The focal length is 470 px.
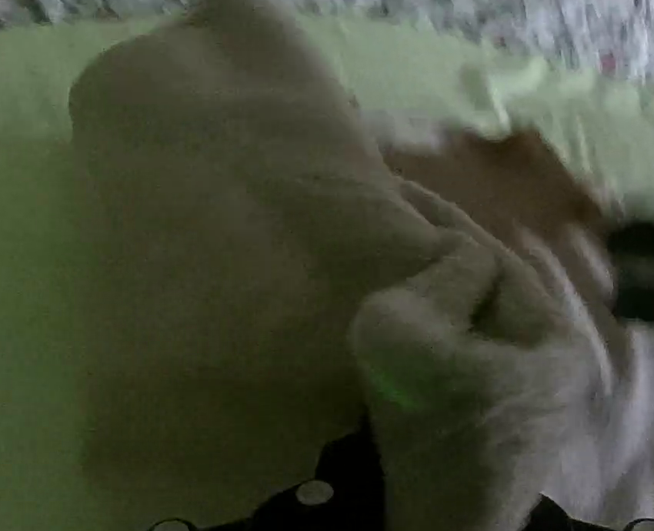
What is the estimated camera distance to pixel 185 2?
0.41 meters

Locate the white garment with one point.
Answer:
(235, 240)

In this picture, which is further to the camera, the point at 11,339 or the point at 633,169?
the point at 633,169

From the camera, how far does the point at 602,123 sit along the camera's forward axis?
0.39m

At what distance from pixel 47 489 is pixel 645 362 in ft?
0.94

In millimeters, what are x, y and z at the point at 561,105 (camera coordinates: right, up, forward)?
(218, 156, 398)

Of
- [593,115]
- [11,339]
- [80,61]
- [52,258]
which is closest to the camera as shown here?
[11,339]

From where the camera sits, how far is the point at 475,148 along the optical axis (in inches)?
12.04

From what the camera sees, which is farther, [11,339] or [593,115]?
[593,115]

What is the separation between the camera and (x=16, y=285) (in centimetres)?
21.0

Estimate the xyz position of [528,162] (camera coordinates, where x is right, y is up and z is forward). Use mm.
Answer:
(133, 70, 295)

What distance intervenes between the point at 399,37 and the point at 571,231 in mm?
260

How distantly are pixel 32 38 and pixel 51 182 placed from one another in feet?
0.72

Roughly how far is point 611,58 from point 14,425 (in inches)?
25.17

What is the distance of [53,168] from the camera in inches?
10.48

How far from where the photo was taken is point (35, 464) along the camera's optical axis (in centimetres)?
15.1

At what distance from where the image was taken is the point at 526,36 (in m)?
0.45

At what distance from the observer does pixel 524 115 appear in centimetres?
37.2
